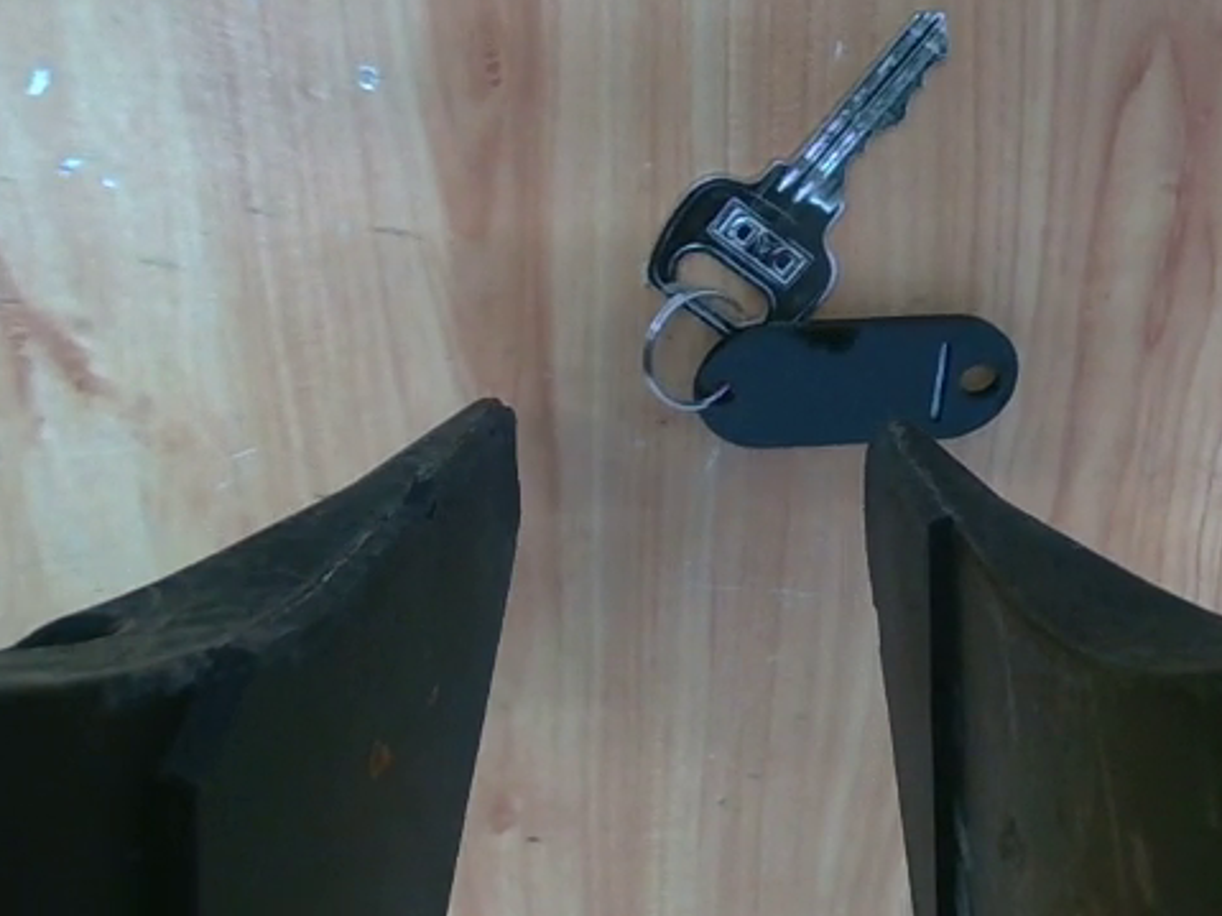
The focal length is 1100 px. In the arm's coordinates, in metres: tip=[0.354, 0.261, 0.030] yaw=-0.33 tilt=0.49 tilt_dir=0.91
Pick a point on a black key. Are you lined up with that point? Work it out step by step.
Black key: pixel (792, 218)
Going straight down, the gripper lands at: (675, 380)
Error right in the image: about 0.018 m
Error up in the image: about 0.025 m
Image right, in the arm's axes = (cos(yaw), sin(yaw)) = (cos(-0.33), sin(-0.33)) = (0.946, -0.324)
Image up, in the arm's axes = (-sin(yaw), cos(yaw)) = (0.324, 0.946)
Move = error right * image right + error up * image up = 0.018 * (0.946, -0.324) + 0.025 * (0.324, 0.946) = (0.025, 0.018) m
Target = tip + move = (0.354, 0.261) + (0.025, 0.018) = (0.379, 0.279) m
Length of the move = sqrt(0.025^2 + 0.018^2) = 0.031 m
Lined up (within 0.02 m)? 0.031 >= 0.02, so no
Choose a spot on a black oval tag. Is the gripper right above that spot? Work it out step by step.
Black oval tag: pixel (855, 386)
Going straight down, the gripper lands at: (675, 380)
Error right in the image: about 0.027 m
Error up in the image: about 0.000 m
Image right, in the arm's axes = (cos(yaw), sin(yaw)) = (cos(-0.33), sin(-0.33)) = (0.946, -0.324)
Image up, in the arm's axes = (-sin(yaw), cos(yaw)) = (0.324, 0.946)
Move = error right * image right + error up * image up = 0.027 * (0.946, -0.324) + 0.000 * (0.324, 0.946) = (0.026, -0.009) m
Target = tip + move = (0.354, 0.261) + (0.026, -0.009) = (0.380, 0.252) m
Length of the move = sqrt(0.026^2 + (-0.009)^2) = 0.028 m
Lined up (within 0.02 m)? 0.028 >= 0.02, so no
